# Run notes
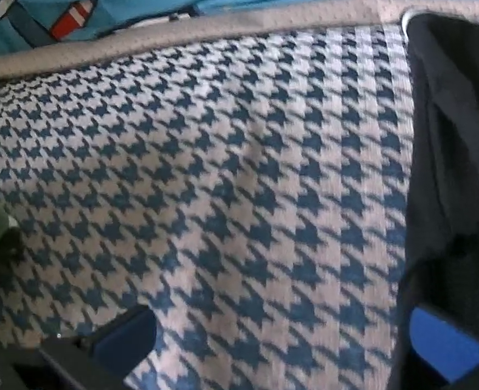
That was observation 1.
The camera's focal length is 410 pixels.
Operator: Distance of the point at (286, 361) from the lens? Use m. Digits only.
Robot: 0.176
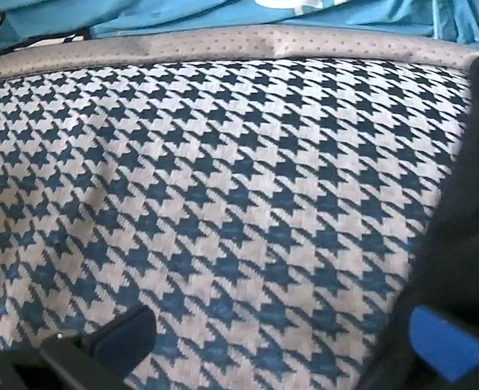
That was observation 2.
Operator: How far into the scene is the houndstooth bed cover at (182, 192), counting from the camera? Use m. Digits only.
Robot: 0.235
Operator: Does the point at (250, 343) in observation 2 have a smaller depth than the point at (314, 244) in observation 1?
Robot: Yes.
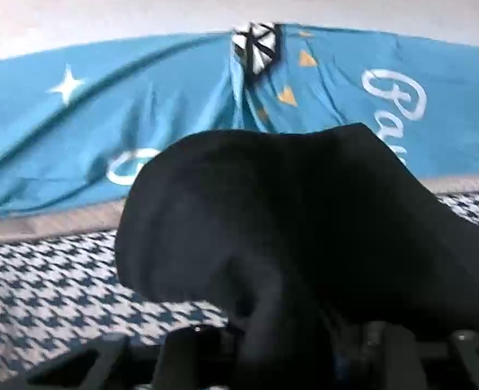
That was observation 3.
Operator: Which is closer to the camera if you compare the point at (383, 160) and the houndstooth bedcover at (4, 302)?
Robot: point at (383, 160)
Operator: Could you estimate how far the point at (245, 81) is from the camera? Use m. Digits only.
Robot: 0.410
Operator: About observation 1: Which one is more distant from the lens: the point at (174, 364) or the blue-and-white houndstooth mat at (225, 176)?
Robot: blue-and-white houndstooth mat at (225, 176)
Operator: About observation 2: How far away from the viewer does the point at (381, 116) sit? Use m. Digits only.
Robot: 0.263
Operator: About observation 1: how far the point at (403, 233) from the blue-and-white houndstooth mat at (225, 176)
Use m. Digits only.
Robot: 0.107
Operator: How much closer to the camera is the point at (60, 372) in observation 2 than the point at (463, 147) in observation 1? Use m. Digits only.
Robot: 0.134
